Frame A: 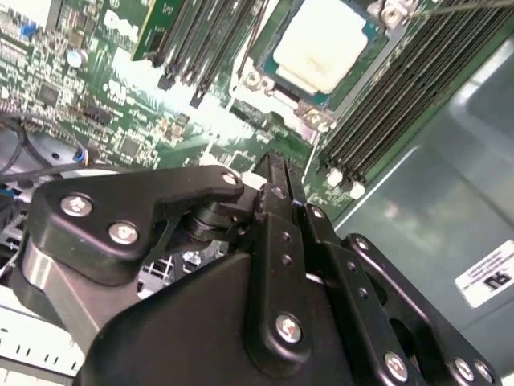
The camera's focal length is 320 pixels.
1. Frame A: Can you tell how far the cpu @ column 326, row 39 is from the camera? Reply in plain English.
Somewhere near 178 millimeters.
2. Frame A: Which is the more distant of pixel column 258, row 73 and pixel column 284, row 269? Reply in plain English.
The farther one is pixel column 258, row 73.
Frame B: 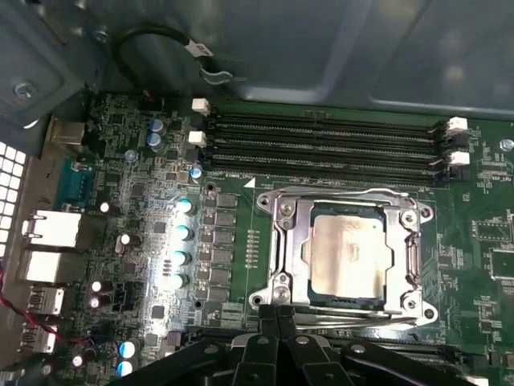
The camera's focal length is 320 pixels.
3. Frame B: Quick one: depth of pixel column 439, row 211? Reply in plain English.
Somewhere near 185 millimeters.
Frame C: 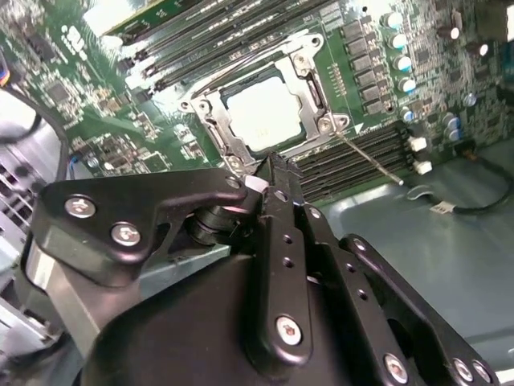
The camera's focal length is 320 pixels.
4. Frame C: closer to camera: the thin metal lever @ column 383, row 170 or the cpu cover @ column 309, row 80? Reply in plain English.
The cpu cover, I think.
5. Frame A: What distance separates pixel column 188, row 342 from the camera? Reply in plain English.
Close to 57 millimeters.
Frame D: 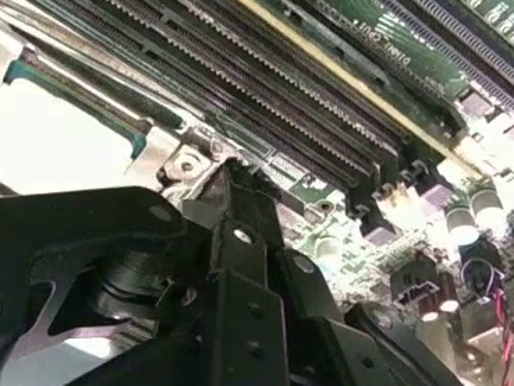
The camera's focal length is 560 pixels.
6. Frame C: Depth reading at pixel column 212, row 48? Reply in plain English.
196 millimeters.
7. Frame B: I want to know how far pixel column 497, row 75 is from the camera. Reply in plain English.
Around 159 millimeters.
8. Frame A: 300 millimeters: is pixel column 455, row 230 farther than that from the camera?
Nope
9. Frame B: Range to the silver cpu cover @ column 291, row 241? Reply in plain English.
It's about 175 millimeters away.
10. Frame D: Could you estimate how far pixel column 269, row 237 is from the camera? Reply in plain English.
Pixel column 269, row 237 sits about 136 millimeters away.
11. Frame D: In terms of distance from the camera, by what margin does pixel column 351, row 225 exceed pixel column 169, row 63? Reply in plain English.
by 37 millimeters
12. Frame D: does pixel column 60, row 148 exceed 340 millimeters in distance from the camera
Nope
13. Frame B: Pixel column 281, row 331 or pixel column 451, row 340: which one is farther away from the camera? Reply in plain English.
Pixel column 451, row 340 is deeper.
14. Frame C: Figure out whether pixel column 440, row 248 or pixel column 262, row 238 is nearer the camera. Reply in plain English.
Pixel column 262, row 238 sits closer.
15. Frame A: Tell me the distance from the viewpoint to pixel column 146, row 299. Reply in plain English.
Close to 63 millimeters.
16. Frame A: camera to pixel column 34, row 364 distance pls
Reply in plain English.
228 millimeters.
